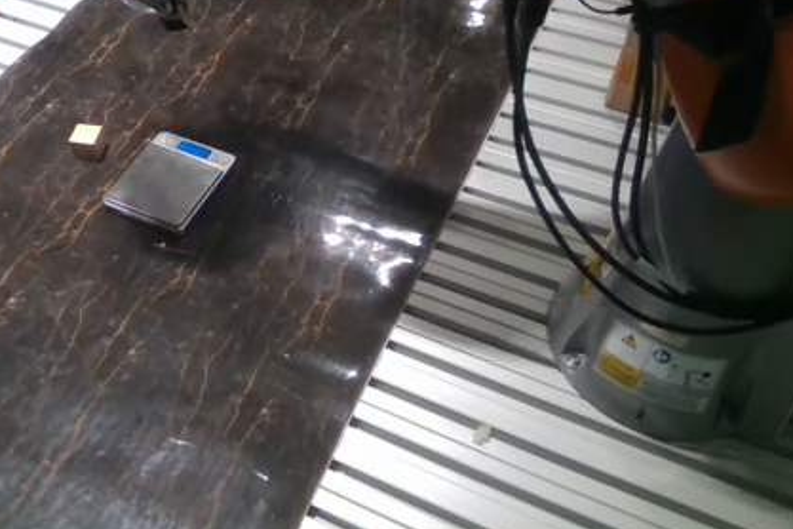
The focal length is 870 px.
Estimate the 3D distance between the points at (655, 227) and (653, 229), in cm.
0.2
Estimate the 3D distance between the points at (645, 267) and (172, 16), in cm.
47.3
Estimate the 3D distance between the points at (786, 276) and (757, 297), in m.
0.026
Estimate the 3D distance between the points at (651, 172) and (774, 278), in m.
0.118
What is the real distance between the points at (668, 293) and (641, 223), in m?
0.058
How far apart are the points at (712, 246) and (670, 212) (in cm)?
3.9
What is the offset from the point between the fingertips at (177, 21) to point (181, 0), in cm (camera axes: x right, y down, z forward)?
0.5, -1.8, -1.2
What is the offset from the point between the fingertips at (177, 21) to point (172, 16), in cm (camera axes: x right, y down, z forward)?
-0.2, -0.1, -2.4
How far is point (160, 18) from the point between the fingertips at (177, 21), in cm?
2.8
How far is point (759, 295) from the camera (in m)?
0.656
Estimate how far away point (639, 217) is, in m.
0.693
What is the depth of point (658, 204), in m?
0.684
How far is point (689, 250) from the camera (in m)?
0.666
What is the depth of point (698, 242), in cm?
66.4
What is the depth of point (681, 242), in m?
0.669
